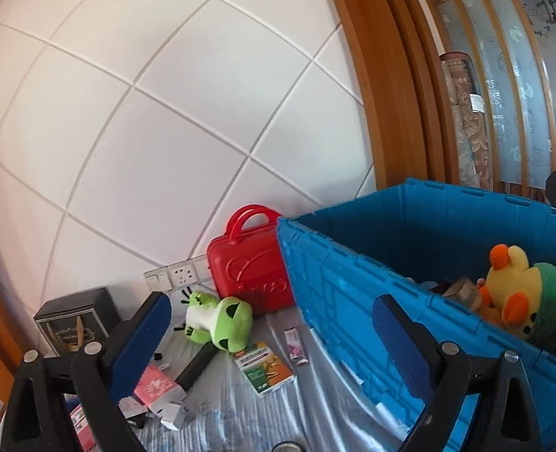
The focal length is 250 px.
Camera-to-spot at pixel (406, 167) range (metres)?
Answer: 0.836 m
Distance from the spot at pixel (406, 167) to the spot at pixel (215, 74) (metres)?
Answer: 0.733 m
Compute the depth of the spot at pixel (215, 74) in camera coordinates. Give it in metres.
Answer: 0.642 m
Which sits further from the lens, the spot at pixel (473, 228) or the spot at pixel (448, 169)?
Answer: The spot at pixel (448, 169)
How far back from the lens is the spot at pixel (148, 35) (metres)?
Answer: 0.528 m
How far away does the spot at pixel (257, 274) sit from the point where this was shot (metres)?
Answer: 0.640 m
